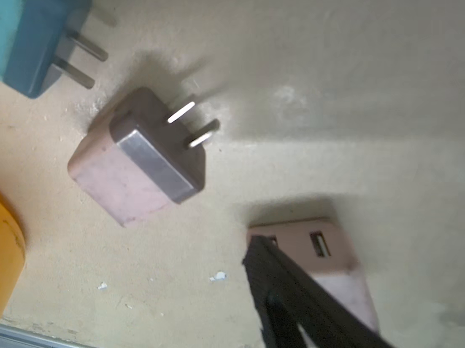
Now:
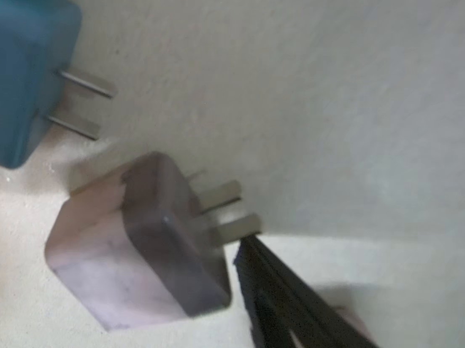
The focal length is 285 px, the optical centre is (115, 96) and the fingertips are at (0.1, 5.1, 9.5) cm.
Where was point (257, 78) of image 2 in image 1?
[221, 18]
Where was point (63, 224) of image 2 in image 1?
[80, 147]
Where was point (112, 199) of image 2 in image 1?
[107, 122]
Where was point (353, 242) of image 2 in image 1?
[325, 154]
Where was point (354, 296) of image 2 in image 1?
[335, 206]
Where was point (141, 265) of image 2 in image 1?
[129, 163]
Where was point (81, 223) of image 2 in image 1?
[88, 142]
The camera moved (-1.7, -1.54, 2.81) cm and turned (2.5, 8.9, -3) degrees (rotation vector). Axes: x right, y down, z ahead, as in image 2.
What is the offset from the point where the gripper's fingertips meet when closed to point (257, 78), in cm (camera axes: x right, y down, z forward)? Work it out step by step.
In image 1: (221, 18)
Lens distortion: small
With the camera's turn undone = (221, 18) rotated by (-2.5, -8.9, 3) degrees = (176, 39)
Shift in x = 176 − 257 = -81 px
Pixels from centre = 176 − 115 = 61 px
Depth = (focal length × move right − pixels from centre × move ahead) / shift = (285 × (-1.7) − 61 × 2.81) / (-81) = (-484.5 − 171.41) / (-81) = -655.91 / (-81) = 8.1 cm
Right of the camera = (x − centre x) × depth / focal length = (257 − 115) × 8.1 / 285 = 4.0 cm
Down from the camera = (y − centre y) × depth / focal length = (78 − 96) × 8.1 / 285 = -0.5 cm
Offset = (right, down, depth) − fingertips = (4.0, -0.5, 8.1) − (0.1, 5.1, 9.5) = (3.9, -5.6, -1.4) cm
Would the fingertips close on that exact spot? no
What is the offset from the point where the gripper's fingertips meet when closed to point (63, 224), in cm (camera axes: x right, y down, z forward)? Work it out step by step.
In image 1: (80, 147)
Lens distortion: small
With the camera's turn undone = (80, 147) rotated by (-2.5, -8.9, 3) degrees = (30, 159)
Shift in y = 159 − 224 = -65 px
Pixels from centre = 159 − 96 = 63 px
Depth = (focal length × move down − pixels from centre × move ahead) / shift = (285 × (-1.54) − 63 × 2.81) / (-65) = (-438.9 − 177.03) / (-65) = -615.93 / (-65) = 9.5 cm
Right of the camera ≈ -1.7 cm
Down from the camera ≈ 4.0 cm
Offset = (right, down, depth) − fingertips = (-1.7, 4.0, 9.5) − (0.1, 5.1, 9.5) = (-1.8, -1.1, 0.0) cm
Would the fingertips close on that exact spot? yes
